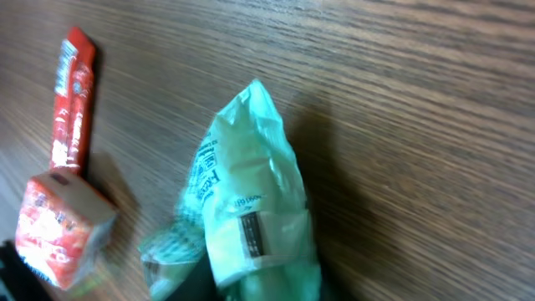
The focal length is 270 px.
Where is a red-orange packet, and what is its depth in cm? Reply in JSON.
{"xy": [73, 90], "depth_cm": 16.9}
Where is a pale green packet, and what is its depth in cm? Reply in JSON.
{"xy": [244, 216], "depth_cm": 6.6}
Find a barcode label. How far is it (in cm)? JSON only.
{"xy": [69, 51], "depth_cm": 16.5}
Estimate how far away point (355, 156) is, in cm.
8.9
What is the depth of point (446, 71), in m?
0.07
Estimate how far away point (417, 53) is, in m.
0.07
